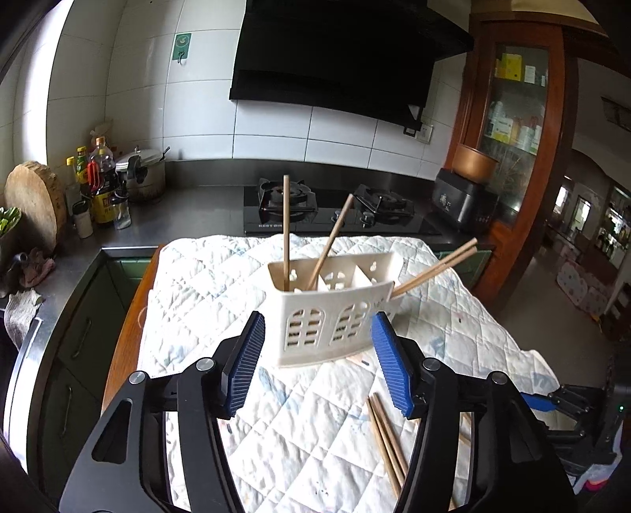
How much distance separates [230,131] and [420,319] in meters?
0.993

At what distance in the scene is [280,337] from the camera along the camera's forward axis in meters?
0.283

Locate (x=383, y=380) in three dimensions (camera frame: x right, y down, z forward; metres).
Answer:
(0.098, 0.187, 0.320)

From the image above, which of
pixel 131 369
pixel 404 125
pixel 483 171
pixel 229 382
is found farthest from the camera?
pixel 404 125

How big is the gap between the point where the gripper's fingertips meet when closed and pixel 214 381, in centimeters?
7.1

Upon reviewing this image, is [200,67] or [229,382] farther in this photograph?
[200,67]

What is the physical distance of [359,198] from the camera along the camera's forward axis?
104.2cm

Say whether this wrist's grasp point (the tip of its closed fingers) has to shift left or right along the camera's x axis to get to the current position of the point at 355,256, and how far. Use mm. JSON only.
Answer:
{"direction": "right", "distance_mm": 52}

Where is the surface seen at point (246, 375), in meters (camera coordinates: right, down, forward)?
(-0.028, 0.046, 0.083)

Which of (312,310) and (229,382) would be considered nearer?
(229,382)

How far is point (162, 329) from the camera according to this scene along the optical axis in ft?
1.066

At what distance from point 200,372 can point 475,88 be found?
161.0 cm

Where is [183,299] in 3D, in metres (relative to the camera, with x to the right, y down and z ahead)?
(-0.243, 0.080, 0.387)

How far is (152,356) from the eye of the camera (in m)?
0.279

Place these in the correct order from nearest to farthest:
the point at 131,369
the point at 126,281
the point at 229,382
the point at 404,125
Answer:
the point at 229,382, the point at 131,369, the point at 126,281, the point at 404,125

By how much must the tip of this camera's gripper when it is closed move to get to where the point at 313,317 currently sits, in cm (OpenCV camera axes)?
(-0.6, 3.8, 14.5)

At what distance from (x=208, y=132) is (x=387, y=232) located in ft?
2.774

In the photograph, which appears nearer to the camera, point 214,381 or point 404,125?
point 214,381

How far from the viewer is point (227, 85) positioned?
0.780m

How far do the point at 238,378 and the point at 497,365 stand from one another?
493mm

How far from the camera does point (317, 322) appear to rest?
285 mm

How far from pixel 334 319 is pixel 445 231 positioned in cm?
85.7

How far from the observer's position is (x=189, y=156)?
904 millimetres

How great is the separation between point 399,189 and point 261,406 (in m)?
1.250

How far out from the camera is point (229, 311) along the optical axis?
15.40 inches

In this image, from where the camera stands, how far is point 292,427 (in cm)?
24.3

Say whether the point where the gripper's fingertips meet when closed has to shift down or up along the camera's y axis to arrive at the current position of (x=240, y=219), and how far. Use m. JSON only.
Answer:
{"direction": "up", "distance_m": 0.145}
